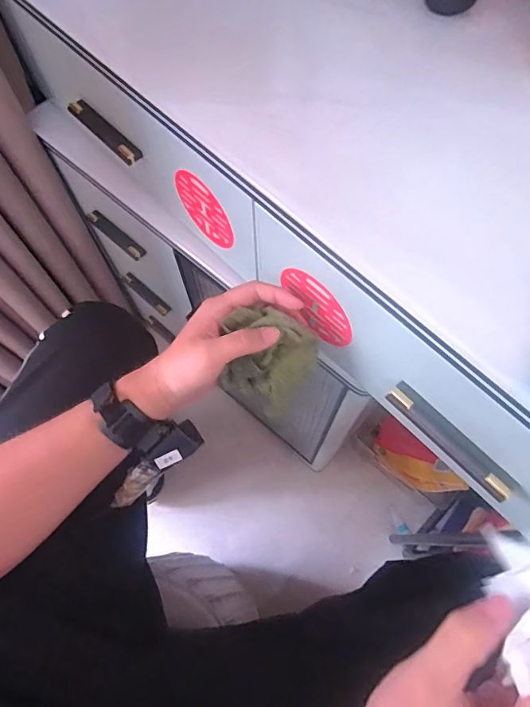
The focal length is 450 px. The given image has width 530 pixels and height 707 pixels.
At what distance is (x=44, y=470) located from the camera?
14.90 inches

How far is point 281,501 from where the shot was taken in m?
0.955

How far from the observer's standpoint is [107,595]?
0.446m

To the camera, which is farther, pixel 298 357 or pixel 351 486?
pixel 351 486

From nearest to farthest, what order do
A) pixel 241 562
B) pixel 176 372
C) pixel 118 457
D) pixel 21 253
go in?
pixel 176 372
pixel 118 457
pixel 21 253
pixel 241 562

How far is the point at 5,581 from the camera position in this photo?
427 mm

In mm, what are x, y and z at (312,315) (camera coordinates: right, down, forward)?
(44, -35, 411)

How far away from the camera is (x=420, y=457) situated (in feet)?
3.025

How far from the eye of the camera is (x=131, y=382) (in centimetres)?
39.5

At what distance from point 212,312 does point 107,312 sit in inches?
7.92

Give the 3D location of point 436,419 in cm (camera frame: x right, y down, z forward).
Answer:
(14.1, 5.4, 36.6)

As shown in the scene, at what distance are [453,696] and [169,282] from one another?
0.739m

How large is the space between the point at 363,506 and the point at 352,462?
9.1 cm

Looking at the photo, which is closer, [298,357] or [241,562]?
[298,357]

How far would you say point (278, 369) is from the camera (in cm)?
40.0

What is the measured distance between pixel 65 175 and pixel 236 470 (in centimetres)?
65.5

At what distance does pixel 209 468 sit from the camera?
38.60 inches

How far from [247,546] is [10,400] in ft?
2.044

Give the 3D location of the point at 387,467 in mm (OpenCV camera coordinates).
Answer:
(243, 227, 886)

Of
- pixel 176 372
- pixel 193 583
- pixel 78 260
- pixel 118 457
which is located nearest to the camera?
pixel 176 372

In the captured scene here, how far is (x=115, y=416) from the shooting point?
1.273 feet

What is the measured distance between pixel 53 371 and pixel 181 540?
590mm

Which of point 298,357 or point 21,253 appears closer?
point 298,357
